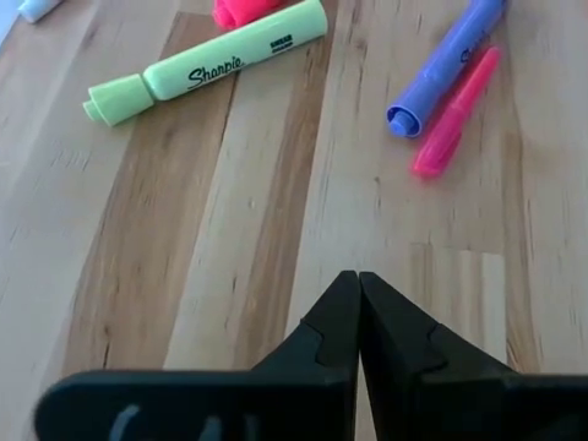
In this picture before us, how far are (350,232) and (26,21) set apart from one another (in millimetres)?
210

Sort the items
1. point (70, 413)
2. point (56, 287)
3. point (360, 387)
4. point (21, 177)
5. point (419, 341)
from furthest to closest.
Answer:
point (21, 177) > point (56, 287) > point (360, 387) > point (419, 341) > point (70, 413)

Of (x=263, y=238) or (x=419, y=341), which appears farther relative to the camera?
(x=263, y=238)

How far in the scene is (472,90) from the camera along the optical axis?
185 millimetres

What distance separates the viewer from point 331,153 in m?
0.187

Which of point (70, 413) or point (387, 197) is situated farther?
point (387, 197)

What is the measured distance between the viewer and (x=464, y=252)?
0.165m

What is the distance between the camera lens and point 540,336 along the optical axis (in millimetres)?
150

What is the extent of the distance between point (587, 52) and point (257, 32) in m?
0.177

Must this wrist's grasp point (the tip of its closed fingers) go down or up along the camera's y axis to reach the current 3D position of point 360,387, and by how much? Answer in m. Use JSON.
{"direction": "down", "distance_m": 0.043}

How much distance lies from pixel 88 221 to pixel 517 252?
0.615 ft

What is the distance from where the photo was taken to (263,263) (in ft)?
0.554

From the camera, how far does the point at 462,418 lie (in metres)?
0.045

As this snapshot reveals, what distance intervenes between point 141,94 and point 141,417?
0.590ft

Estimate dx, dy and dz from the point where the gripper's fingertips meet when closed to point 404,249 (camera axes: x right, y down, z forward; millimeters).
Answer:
(28, -8, 59)

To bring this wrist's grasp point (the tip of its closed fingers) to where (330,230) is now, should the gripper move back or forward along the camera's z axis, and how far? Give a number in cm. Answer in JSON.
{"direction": "forward", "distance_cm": 6.4}

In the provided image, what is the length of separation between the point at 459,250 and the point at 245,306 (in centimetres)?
9.4

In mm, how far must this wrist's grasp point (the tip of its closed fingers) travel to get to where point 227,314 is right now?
73

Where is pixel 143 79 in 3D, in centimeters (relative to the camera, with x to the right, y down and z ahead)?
(-6.9, -6.6, 19.0)

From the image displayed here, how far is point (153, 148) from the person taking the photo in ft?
0.633

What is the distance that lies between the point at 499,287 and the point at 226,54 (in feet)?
0.537

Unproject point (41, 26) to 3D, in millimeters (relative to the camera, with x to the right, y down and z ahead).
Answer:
(-136, -105, 225)

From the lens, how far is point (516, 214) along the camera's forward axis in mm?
170

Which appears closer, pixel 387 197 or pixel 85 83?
pixel 387 197

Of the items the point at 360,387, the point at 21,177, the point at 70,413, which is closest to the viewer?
the point at 70,413

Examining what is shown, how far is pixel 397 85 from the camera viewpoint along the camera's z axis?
19.9cm

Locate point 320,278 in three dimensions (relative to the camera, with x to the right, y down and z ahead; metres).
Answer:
(0.011, 0.024, 0.165)
